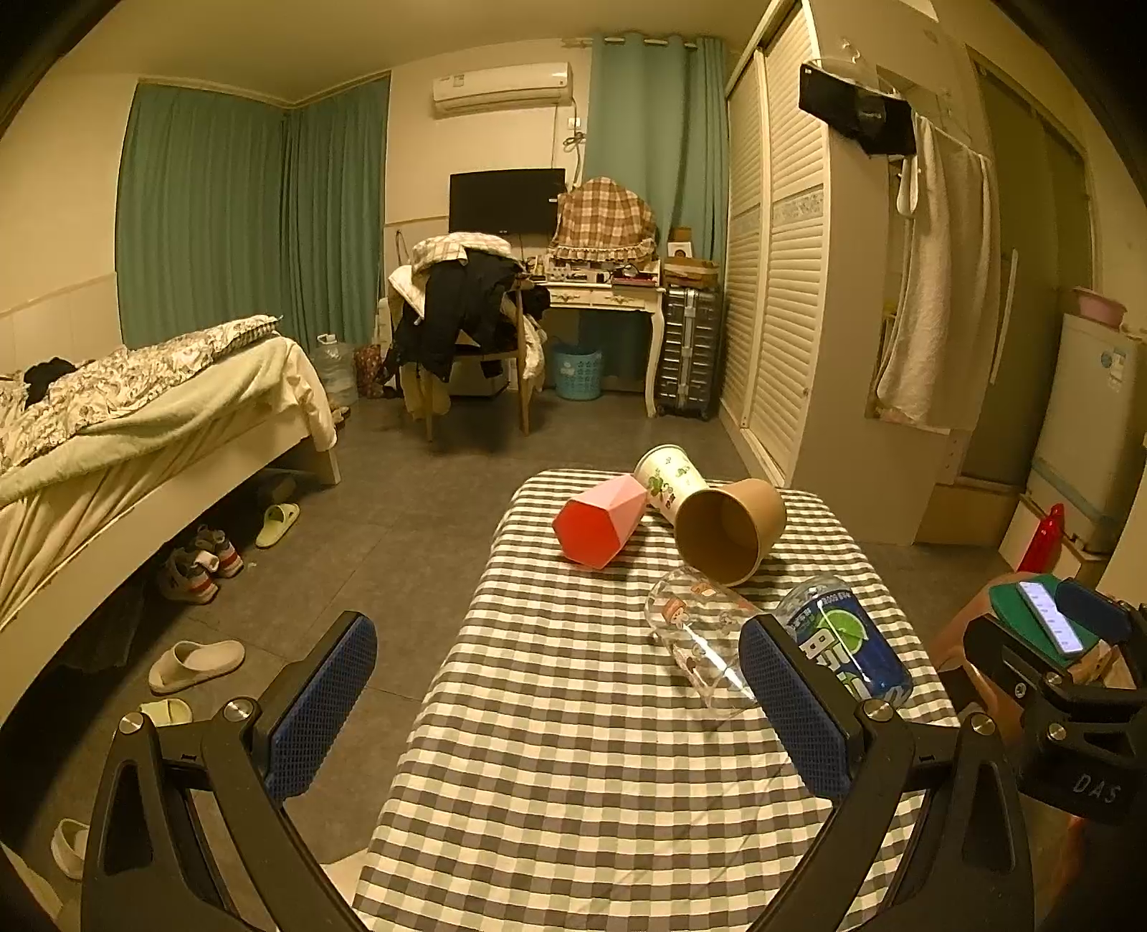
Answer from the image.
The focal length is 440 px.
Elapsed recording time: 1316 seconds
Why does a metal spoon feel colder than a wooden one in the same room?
Metal conducts heat away from your hand faster than wood does.
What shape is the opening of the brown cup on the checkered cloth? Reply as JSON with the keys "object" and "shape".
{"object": "brown cup opening", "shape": "round"}
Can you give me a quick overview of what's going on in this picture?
A gripper with blue-padded jaws reaches over a surface covered in checkered cloth, where several cups and bottle-like containers lie on their sides. Behind it is a lived-in bedroom with a bed, a desk, a chair piled with clothes and a louvred wardrobe. Shoes and slippers are scattered on the grey floor by the bed.
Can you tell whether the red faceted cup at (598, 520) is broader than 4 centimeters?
yes
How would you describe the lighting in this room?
Warm, yellowish and fairly dim
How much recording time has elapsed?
The elapsed recording time is 1316 seconds.
